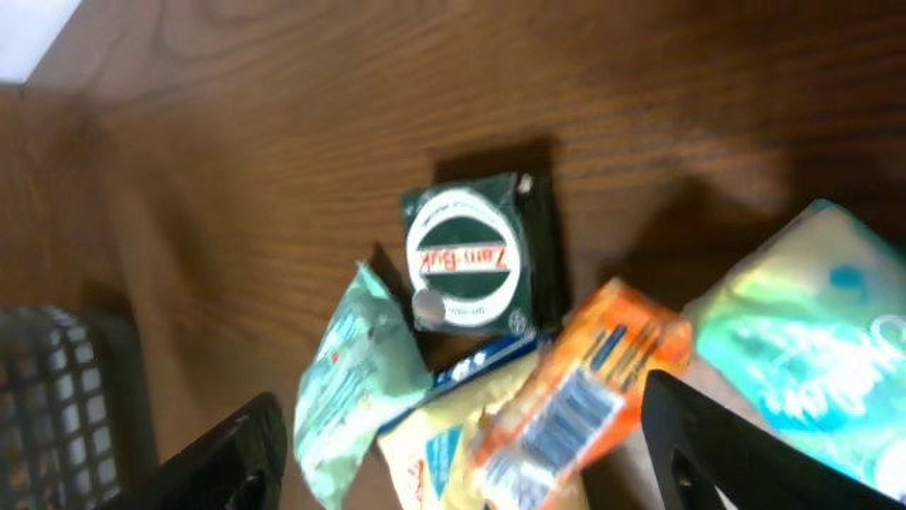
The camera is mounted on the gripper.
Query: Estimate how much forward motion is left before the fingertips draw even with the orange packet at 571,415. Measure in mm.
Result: 26mm
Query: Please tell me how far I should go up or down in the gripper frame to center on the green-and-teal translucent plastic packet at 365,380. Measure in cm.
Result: Down 7.3cm
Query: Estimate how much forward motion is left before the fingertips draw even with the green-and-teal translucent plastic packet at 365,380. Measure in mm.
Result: 100mm
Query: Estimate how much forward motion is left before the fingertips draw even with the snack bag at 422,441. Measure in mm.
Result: 78mm
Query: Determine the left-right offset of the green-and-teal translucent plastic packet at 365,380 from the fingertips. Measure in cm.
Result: Left 4.0cm
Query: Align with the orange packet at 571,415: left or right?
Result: Right
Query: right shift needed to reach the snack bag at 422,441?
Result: No
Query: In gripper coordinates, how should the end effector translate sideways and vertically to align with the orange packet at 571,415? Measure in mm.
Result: Right 34mm; down 24mm
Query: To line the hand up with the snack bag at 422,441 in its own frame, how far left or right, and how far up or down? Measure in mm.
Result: Left 12mm; down 89mm
